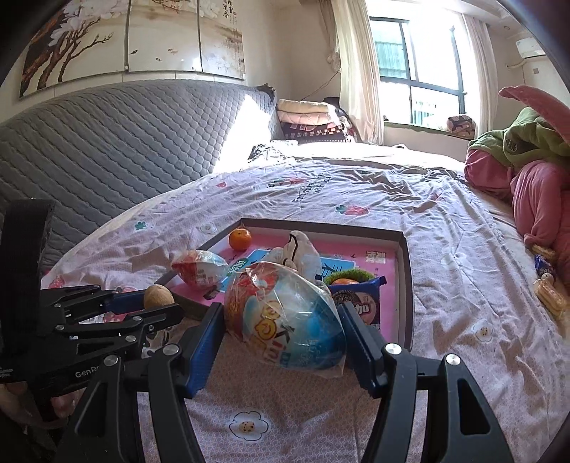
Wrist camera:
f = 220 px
### What's the z-distance of point (288, 189) from the camera (meters)? Return JSON.
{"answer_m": 0.599}

### Does the gap between the lens and the blue biscuit packet at (360, 303) exceed 0.08 m? Return JSON.
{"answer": true}

### Quick one: depth of point (462, 170) (meters)? Return JSON.
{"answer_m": 0.745}

### I'm trying to figure out if point (294, 77) or the plastic-wrapped toy egg at (285, 317) is closer to the camera. Which? Return JSON.
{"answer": "plastic-wrapped toy egg at (285, 317)"}

### Work out how far point (386, 295) is from the camera's viewpoint. (Unit: meters) Return JSON.
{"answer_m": 0.237}

### How far from the camera would you say point (105, 214) is (meters)? Return JSON.
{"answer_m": 0.575}

### How far does the blue biscuit packet at (360, 303) sit from point (412, 94) (meters)? Return JSON.
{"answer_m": 3.695}

